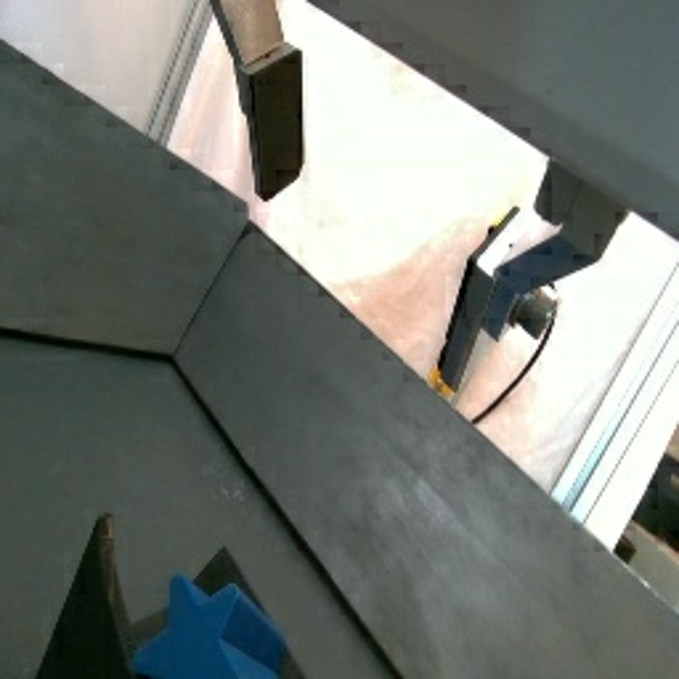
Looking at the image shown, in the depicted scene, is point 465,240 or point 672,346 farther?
point 465,240

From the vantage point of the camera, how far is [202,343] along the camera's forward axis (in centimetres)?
52.0

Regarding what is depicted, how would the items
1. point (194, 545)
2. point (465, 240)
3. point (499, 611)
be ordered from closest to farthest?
point (194, 545) < point (499, 611) < point (465, 240)

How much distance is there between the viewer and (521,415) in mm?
523

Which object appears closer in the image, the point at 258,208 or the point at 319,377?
the point at 319,377

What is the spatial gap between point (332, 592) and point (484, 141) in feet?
1.53

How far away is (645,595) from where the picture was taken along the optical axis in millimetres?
364

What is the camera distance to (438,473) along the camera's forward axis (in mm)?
425

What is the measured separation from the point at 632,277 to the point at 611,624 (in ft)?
0.98

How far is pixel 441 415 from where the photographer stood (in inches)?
18.22

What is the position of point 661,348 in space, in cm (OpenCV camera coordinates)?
(36.8, 0.5, 45.8)

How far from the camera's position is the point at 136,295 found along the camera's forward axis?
1.554 ft

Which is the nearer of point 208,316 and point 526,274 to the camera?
point 526,274

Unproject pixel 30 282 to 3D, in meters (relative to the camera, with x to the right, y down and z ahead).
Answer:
(-0.278, -0.042, 0.380)

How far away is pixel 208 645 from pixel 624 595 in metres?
0.38

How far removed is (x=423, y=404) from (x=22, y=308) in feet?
1.32

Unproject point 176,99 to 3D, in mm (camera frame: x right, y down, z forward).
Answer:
(-340, -400, 904)

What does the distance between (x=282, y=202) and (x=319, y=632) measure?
0.53 metres

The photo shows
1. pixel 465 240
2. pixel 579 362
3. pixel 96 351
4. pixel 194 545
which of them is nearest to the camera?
pixel 194 545

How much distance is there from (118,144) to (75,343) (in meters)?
0.18

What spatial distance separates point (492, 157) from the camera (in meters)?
0.55

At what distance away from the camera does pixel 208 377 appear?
0.49 meters

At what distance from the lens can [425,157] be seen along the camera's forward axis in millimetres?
598
